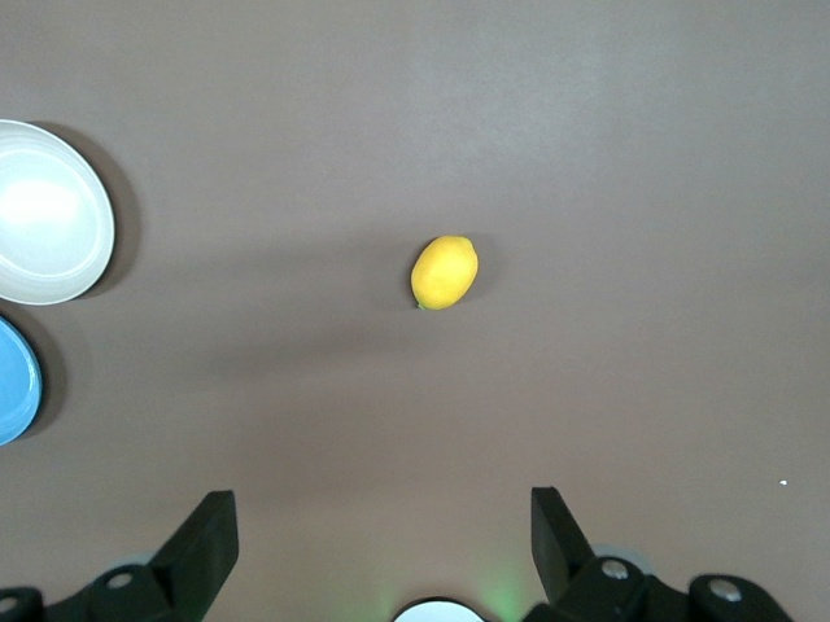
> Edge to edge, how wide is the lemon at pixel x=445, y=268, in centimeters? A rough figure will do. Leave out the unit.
7
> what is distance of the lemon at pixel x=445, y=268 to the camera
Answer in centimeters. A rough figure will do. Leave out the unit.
52
